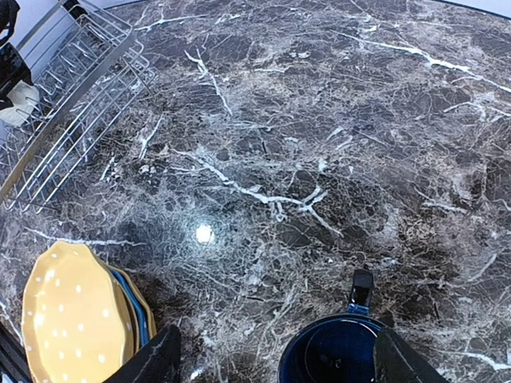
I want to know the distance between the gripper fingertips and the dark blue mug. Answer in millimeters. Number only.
187
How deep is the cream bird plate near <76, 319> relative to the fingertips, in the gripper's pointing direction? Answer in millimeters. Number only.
106
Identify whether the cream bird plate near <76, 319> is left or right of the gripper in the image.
left
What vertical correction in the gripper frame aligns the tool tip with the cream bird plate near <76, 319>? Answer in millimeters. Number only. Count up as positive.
-142
